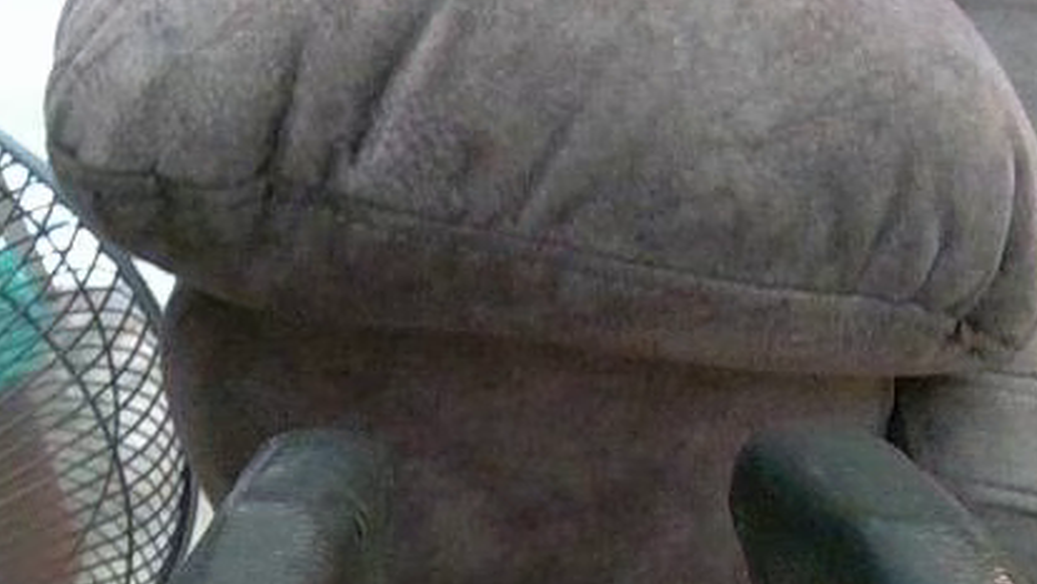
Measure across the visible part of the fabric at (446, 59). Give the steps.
Actual size ≈ 22.8 cm
Edge pixels: (64, 17), (1028, 125)
Size in pixels = √((1028 - 64)² + (125 - 17)²) = 970 px
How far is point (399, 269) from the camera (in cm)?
22.3
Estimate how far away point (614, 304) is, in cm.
22.6
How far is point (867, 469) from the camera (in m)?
0.085
